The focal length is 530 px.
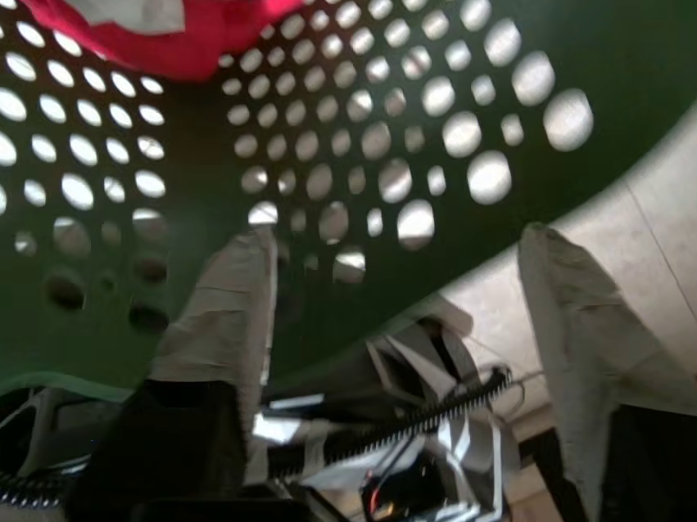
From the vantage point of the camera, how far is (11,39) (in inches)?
9.97

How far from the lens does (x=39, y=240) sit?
0.23 m

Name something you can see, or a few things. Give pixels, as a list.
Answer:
- red garment [180,51]

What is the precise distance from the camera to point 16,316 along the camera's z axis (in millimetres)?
207

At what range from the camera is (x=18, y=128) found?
247 mm
